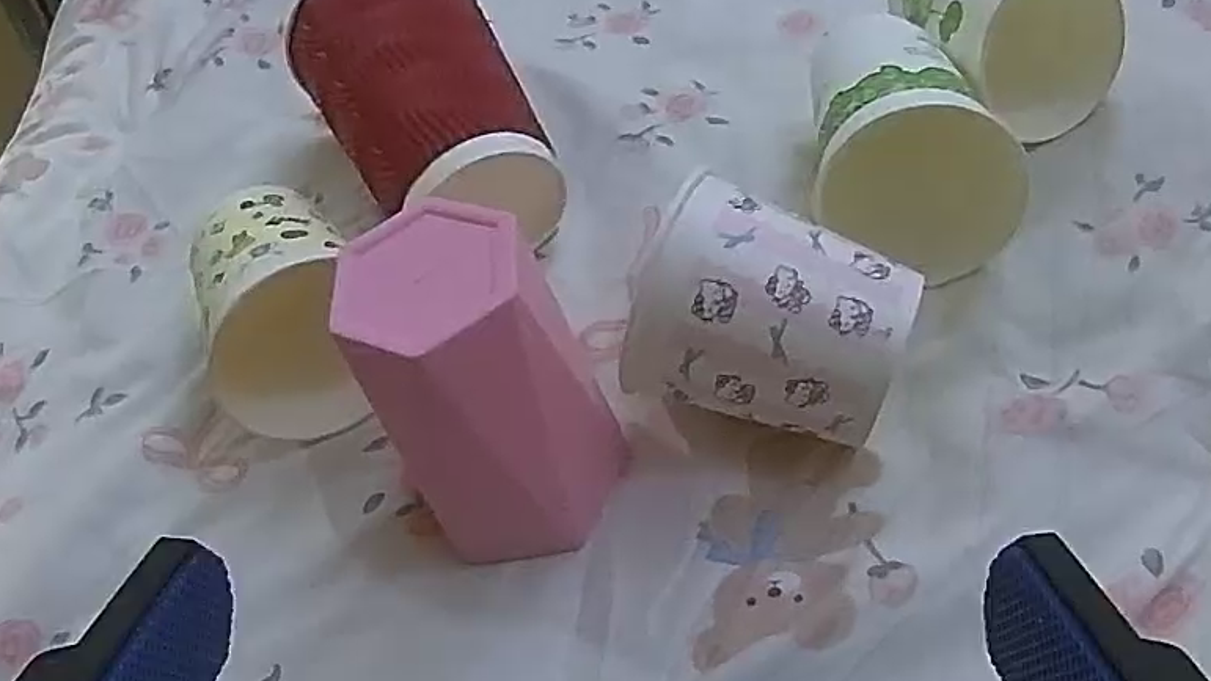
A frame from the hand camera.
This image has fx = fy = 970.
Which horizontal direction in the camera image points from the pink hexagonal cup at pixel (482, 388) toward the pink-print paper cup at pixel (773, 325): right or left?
right
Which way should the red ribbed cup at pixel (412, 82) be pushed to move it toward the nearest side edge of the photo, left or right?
left
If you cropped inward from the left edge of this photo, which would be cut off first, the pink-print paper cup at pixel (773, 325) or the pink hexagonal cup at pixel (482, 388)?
the pink hexagonal cup
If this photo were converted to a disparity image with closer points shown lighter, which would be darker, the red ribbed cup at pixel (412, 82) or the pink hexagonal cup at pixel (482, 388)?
the red ribbed cup
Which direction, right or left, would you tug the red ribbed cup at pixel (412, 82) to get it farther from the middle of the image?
left
